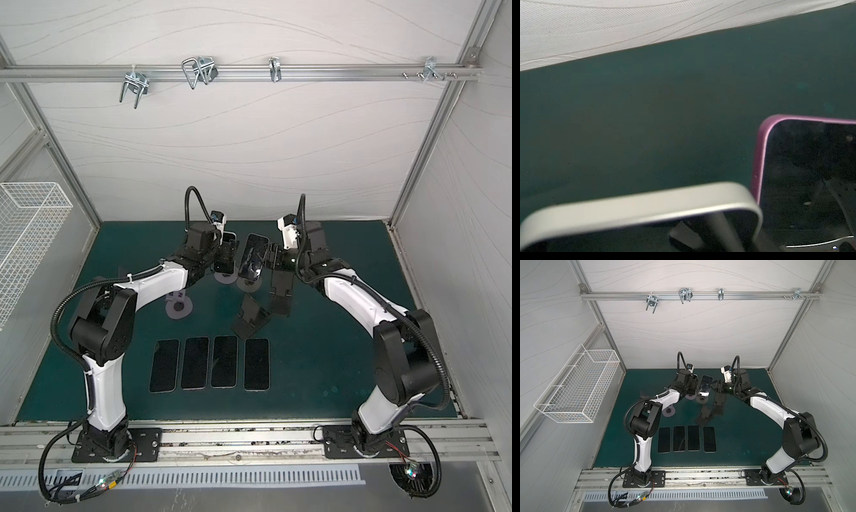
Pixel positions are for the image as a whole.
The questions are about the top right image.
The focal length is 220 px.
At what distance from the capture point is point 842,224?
0.449ft

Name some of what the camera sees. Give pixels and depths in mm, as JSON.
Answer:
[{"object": "silver phone", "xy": [635, 206], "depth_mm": 59}]

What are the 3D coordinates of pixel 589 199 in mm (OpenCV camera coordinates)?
(-103, 71, 219)

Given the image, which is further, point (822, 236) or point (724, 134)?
point (724, 134)

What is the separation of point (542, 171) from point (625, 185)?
0.305ft

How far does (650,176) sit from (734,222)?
187 mm

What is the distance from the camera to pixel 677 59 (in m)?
0.335

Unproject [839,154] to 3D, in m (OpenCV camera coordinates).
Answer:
(0.071, 0.011, 0.129)

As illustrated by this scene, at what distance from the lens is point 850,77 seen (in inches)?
15.68

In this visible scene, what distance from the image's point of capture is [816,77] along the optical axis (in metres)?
0.382

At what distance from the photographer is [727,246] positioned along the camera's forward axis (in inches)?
2.95

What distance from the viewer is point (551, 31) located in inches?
9.69

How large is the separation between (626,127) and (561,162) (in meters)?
0.084

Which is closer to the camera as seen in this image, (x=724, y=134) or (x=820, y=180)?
(x=820, y=180)

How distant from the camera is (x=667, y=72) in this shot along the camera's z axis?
319 millimetres

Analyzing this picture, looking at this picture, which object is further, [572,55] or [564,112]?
[572,55]

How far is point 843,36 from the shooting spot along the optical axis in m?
0.450

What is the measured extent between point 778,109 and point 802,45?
0.155 m
